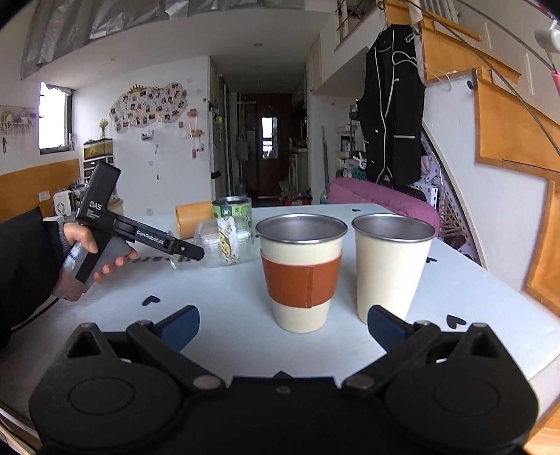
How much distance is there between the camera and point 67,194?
71.35 inches

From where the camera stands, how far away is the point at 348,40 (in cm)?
118.2

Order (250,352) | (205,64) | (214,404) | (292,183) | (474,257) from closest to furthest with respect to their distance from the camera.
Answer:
(214,404) → (250,352) → (474,257) → (205,64) → (292,183)

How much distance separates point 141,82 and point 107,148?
0.822 m

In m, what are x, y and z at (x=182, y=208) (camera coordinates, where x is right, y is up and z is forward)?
(-0.214, 0.071, 0.508)

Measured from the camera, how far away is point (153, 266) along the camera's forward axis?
1.334ft

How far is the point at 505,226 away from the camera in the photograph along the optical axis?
45.5cm

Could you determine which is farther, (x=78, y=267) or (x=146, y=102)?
(x=146, y=102)

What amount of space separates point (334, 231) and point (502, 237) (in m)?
0.522

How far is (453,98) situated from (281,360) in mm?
795

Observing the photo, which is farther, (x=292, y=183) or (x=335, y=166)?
(x=292, y=183)

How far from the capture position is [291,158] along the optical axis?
4291 millimetres

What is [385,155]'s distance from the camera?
96.3 cm

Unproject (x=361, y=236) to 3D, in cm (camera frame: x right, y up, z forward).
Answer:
(6.9, 0.6, 23.1)

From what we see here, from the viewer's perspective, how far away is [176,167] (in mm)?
2518

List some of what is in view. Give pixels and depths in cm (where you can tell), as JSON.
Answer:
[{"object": "brown sleeve", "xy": [301, 273], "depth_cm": 22.0}, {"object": "glass cup", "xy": [224, 245]}]

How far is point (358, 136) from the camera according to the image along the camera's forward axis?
160.9 centimetres

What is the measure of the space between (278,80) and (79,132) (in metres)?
2.852
